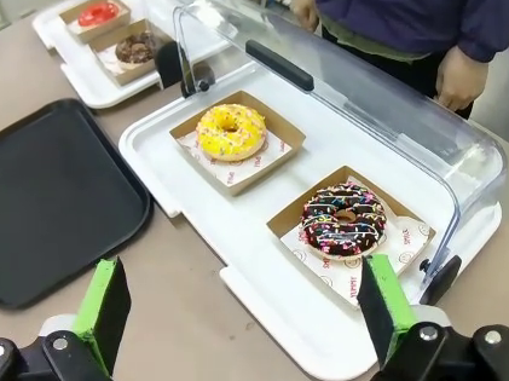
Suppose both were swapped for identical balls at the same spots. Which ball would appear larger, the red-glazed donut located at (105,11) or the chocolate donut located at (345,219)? the chocolate donut
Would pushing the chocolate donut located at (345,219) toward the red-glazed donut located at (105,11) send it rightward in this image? no
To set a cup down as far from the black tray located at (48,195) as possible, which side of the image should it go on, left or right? right
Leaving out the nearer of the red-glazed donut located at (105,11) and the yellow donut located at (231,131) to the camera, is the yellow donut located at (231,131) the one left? no
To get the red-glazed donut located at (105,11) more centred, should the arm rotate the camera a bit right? no
